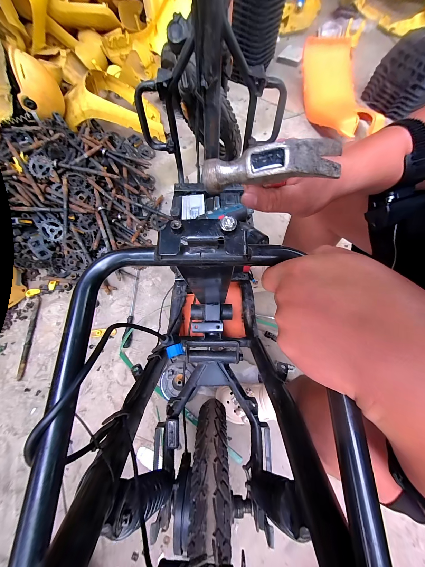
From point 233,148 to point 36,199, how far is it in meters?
0.76

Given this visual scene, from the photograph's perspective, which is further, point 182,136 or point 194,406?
point 182,136

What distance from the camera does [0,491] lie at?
59.1 centimetres

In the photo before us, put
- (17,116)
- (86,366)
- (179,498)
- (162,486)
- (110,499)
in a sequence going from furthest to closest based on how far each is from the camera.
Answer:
(17,116)
(179,498)
(162,486)
(110,499)
(86,366)

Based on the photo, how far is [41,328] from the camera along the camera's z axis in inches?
29.71

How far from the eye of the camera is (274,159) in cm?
13.8

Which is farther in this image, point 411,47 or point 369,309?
point 411,47

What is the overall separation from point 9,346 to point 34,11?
5.718ft

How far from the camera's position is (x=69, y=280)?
2.621ft

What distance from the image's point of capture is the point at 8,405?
67.0cm

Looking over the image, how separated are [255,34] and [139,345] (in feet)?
5.56

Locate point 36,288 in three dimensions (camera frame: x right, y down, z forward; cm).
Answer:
(-69.8, 2.1, 79.6)

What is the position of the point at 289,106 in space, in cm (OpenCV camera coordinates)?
(53.1, -121.5, 138.0)

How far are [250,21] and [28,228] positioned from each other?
1.49m

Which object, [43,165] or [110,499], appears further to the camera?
[43,165]

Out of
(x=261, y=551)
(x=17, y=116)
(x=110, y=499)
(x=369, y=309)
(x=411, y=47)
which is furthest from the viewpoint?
(x=411, y=47)

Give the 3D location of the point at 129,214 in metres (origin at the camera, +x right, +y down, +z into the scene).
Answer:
(-0.355, -0.292, 0.854)

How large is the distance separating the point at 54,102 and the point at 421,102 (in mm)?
1937

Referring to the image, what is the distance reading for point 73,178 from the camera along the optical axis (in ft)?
2.60

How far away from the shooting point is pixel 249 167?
0.14 metres

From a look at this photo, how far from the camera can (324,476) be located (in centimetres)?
18.4

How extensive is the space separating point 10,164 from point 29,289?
1.593 feet

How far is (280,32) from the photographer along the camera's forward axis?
1.56 metres
